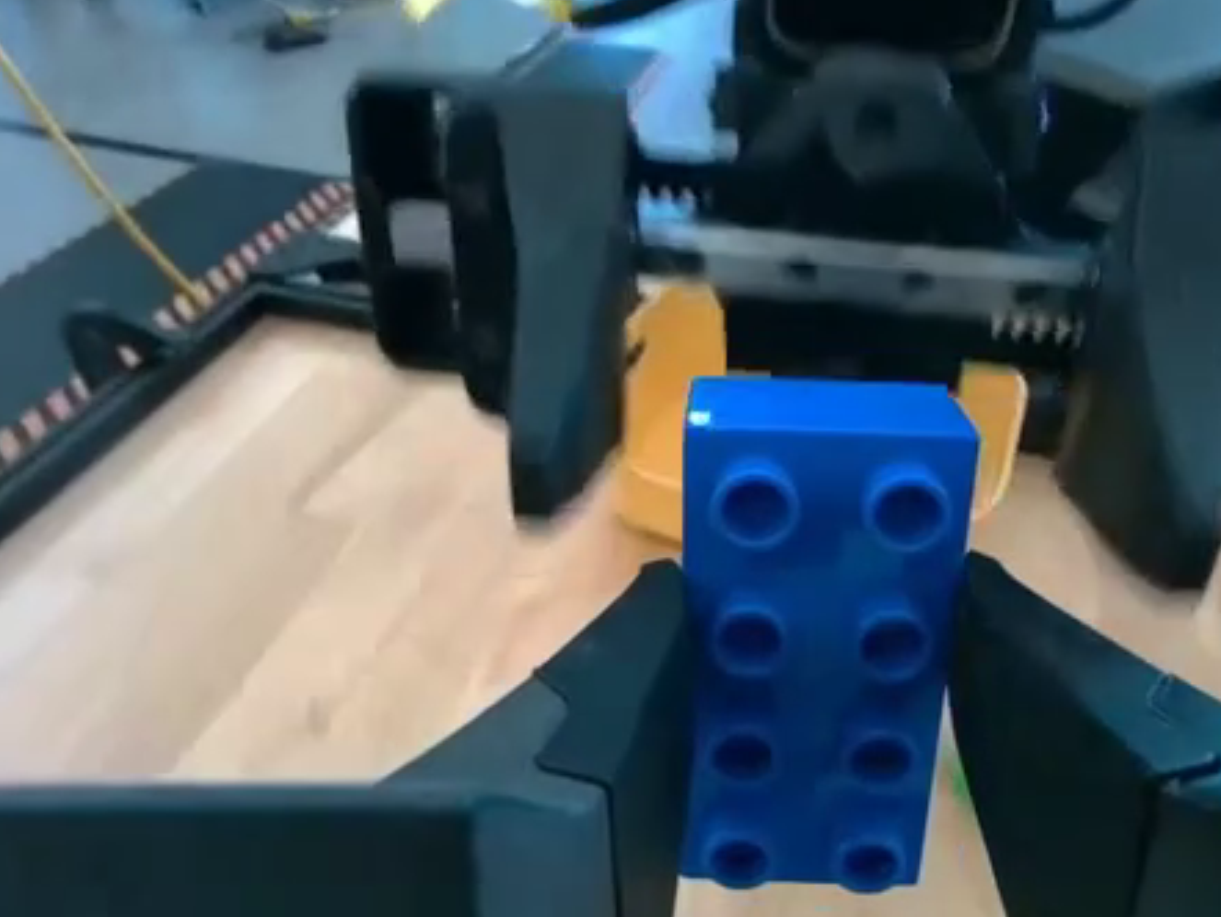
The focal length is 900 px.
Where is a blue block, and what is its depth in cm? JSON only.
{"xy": [827, 462], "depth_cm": 9.6}
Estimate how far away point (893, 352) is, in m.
0.177
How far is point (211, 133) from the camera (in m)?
2.763
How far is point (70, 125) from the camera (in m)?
2.747
